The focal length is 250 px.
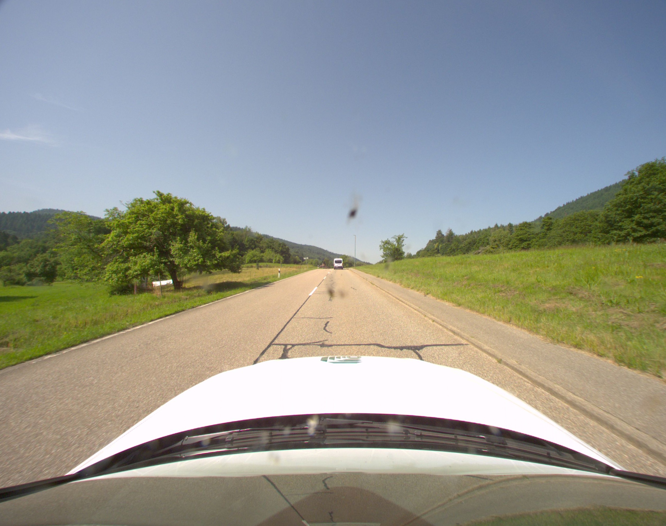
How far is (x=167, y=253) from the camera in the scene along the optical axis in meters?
15.7

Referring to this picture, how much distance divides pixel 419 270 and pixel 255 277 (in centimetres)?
1634

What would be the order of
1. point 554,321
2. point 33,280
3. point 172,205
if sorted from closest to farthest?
point 554,321, point 172,205, point 33,280

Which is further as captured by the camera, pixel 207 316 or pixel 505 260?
pixel 505 260

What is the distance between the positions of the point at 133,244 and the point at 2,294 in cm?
8104

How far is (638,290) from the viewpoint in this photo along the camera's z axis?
15.9 ft

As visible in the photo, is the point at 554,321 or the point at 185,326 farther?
the point at 185,326

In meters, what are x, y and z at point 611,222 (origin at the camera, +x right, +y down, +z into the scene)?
(38.10, -5.38, 34.61)

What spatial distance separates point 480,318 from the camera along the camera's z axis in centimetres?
629

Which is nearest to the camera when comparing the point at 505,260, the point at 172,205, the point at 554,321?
the point at 554,321

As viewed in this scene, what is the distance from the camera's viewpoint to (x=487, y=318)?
631cm

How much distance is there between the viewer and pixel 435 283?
1171 cm

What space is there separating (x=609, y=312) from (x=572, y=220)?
74.0m

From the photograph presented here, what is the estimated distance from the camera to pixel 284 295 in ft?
40.2

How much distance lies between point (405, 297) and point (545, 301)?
15.6ft

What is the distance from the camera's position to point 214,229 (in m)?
15.3

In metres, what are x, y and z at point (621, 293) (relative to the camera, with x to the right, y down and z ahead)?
(5.55, 0.63, 4.87)

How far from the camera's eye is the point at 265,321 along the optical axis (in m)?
6.72

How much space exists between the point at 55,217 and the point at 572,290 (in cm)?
3664

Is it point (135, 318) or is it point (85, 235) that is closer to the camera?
point (135, 318)

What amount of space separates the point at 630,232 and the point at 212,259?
47.8 m

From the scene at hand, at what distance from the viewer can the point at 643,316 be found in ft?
13.0

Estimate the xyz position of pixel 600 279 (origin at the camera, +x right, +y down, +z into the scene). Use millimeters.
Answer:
(6226, 408, 5893)
